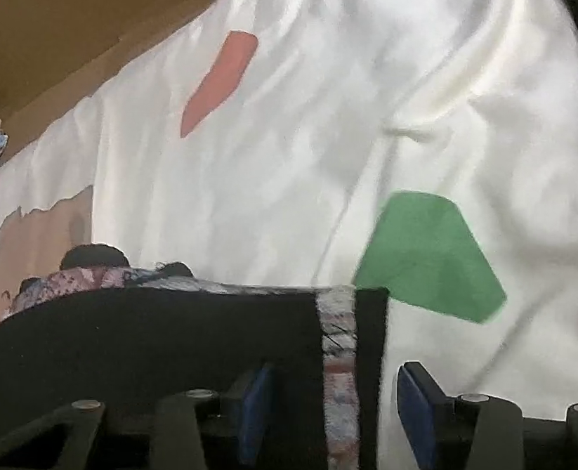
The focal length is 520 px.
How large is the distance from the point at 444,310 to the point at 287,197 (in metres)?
0.10

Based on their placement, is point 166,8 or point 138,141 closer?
point 138,141

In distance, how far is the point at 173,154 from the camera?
0.31m

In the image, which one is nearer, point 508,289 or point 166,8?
point 508,289

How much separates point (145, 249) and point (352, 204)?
0.14 metres

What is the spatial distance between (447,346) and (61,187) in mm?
349

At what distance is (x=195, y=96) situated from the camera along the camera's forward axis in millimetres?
333

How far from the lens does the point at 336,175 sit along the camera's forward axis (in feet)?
0.72

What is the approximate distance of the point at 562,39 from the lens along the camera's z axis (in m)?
0.17

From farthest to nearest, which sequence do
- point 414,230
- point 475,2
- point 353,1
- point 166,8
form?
1. point 166,8
2. point 353,1
3. point 475,2
4. point 414,230

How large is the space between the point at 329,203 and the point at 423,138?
0.164ft

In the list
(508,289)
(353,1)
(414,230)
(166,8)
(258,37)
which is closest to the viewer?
(508,289)

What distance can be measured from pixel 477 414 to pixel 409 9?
20.5 cm

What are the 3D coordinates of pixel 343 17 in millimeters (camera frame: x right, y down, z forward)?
(27, -117, 264)

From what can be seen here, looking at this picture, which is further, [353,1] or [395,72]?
[353,1]

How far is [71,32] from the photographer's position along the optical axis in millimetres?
563

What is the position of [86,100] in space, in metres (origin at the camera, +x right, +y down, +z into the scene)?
(-0.195, -0.128, 0.464)

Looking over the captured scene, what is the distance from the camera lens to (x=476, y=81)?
18.5cm

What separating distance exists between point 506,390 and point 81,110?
17.18 inches

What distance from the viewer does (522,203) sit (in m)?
0.16

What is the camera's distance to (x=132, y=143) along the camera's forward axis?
14.05 inches

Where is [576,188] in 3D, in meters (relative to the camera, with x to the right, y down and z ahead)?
(0.091, -0.015, 0.148)

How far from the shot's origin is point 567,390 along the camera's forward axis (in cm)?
12.6
